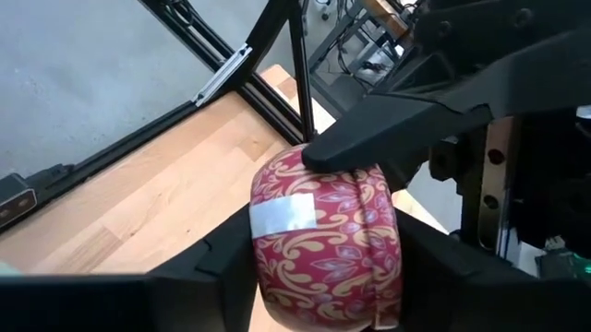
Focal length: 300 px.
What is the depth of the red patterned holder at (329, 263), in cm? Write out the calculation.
Real span ≈ 3.7 cm
Edge pixels: (253, 243), (397, 233)
Apparent span = √((397 - 253)² + (243 - 233)²) = 144 px
Distance from the camera = focal length · real span / apparent span = 300 · 3.7 / 144 = 7.7 cm
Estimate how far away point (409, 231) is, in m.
0.080
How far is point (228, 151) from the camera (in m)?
0.561
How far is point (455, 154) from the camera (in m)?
0.130
